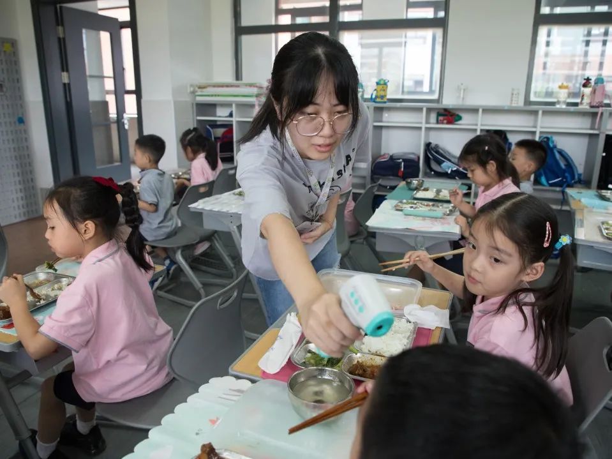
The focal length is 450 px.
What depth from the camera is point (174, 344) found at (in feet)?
4.07

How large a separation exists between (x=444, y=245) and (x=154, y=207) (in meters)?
1.92

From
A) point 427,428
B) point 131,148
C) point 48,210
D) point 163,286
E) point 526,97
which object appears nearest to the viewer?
point 427,428

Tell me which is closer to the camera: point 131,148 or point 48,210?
point 48,210

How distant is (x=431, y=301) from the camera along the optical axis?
147 centimetres

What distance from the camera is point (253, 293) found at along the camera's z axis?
10.5ft

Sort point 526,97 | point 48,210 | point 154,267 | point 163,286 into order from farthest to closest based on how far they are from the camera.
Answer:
point 526,97
point 163,286
point 154,267
point 48,210

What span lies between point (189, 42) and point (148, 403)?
4.52 meters

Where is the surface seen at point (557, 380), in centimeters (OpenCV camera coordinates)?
(66, 39, 119)

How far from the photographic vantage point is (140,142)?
324 centimetres

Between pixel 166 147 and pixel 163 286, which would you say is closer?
pixel 163 286

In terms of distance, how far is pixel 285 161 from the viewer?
121cm

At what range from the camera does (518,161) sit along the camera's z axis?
335 centimetres

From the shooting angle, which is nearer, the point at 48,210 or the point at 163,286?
the point at 48,210

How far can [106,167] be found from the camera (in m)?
5.62

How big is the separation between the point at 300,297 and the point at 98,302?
0.92m

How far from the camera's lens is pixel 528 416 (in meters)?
0.42

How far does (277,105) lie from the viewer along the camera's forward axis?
113 centimetres

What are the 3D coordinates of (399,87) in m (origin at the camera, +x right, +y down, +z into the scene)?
(1.03, -1.57, 5.01)

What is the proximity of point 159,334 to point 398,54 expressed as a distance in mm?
4347

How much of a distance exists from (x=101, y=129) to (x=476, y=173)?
470 centimetres

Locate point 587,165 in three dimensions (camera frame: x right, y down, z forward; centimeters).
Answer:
(273, -62, 442)

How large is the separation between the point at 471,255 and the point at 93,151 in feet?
17.0
